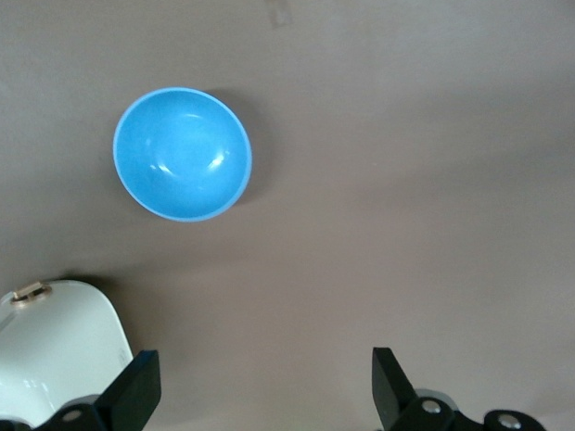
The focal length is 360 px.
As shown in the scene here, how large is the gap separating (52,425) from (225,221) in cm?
35.2

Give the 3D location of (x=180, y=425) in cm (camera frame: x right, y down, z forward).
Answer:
(-16.4, 32.2, 54.2)

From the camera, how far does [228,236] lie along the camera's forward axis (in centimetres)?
45.4

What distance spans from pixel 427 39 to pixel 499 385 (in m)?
0.55

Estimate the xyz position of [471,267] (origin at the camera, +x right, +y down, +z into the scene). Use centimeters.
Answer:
(26.3, 7.4, 50.7)

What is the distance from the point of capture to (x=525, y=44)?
417 millimetres

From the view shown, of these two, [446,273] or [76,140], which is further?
[446,273]

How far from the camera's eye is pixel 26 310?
375mm

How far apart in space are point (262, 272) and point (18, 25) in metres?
0.37

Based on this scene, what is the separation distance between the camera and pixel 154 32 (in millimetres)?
374

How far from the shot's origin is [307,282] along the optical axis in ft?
1.59

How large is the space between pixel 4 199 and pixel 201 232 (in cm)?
22.4

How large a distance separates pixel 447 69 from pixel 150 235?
406mm

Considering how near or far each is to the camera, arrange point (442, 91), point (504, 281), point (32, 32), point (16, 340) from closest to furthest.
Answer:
1. point (16, 340)
2. point (32, 32)
3. point (442, 91)
4. point (504, 281)

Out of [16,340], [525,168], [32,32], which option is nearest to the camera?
[16,340]

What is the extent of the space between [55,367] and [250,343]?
0.24m

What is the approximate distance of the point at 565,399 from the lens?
2.021 feet

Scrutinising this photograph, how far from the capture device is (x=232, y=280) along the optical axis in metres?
0.47

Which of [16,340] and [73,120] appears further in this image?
[73,120]

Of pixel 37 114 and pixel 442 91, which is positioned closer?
pixel 37 114

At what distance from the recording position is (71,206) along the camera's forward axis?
16.59 inches

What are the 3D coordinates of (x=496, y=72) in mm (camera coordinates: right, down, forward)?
(249, -170, 424)

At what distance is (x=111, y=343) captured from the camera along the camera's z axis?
425mm
